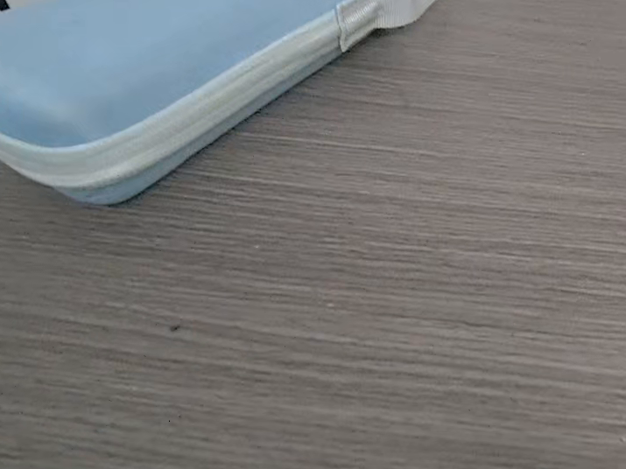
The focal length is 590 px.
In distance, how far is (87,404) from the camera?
195 mm

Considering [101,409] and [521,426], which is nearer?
[521,426]

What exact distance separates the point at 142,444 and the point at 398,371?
7.2cm

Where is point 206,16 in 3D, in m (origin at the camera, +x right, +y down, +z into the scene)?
(-0.036, -0.077, 0.250)

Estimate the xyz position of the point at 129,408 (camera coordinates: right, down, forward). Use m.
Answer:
(-0.049, 0.047, 0.191)

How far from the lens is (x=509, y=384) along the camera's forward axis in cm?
16.9

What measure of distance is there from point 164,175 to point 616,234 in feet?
0.56

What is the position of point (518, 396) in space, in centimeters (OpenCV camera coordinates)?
(6.1, 4.6, 16.6)

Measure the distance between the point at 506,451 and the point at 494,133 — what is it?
0.442ft

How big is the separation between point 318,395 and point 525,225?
9.4cm

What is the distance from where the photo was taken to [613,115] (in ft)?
0.79

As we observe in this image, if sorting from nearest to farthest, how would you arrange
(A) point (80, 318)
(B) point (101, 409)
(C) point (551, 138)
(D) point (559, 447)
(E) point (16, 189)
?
(D) point (559, 447), (B) point (101, 409), (A) point (80, 318), (C) point (551, 138), (E) point (16, 189)

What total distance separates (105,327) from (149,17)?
109 millimetres

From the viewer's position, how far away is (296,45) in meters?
0.26

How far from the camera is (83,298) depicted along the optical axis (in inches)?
8.72

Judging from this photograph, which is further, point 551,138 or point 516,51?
point 516,51

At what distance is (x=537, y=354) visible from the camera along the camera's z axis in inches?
6.82

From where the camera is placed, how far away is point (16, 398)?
20.1 cm

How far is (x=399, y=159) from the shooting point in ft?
0.80

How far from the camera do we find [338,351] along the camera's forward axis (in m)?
0.19

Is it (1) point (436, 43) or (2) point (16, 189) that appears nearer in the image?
(2) point (16, 189)

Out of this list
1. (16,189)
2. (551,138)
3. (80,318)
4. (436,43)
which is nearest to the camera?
(80,318)

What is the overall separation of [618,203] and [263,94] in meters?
0.15
